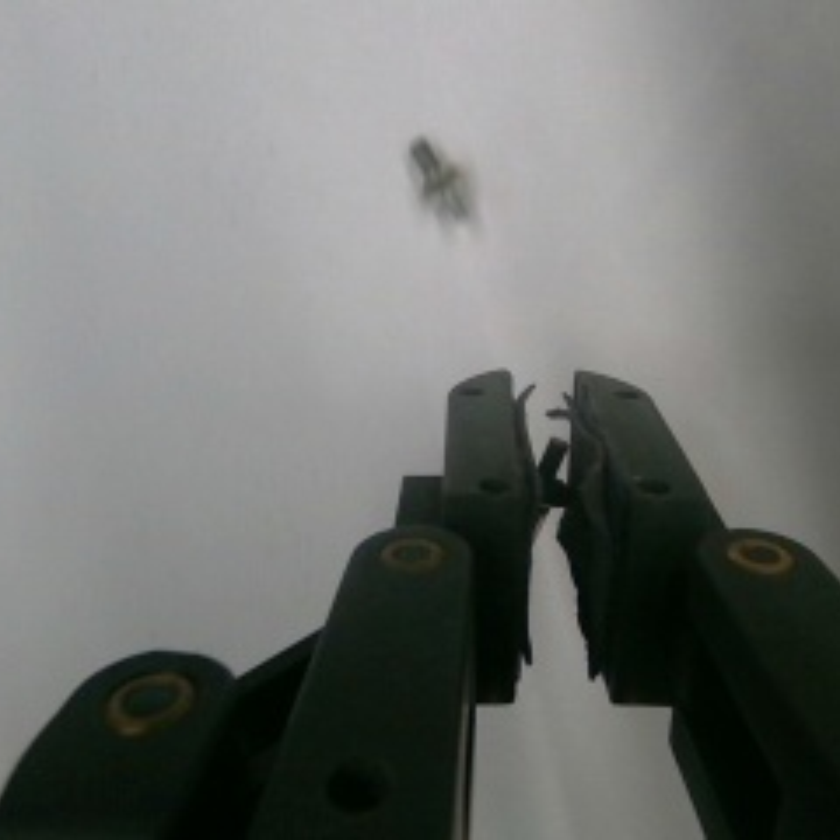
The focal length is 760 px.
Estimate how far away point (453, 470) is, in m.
0.088
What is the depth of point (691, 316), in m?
0.135
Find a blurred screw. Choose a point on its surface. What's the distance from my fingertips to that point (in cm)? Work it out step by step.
Where the fingertips would meet: pixel (541, 464), depth ≈ 11.2 cm
Blurred screw: pixel (442, 180), depth ≈ 13.9 cm
Ahead = object depth − fingertip depth = 13.9 − 11.2 = 2.7 cm
Right of the fingertips ≈ -1.6 cm
Down from the fingertips ≈ -5.0 cm
Total distance = √(ahead² + right² + down²) = √(2.7² + (-1.6)² + (-5.0)²) = 5.9 cm
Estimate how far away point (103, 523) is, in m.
0.143
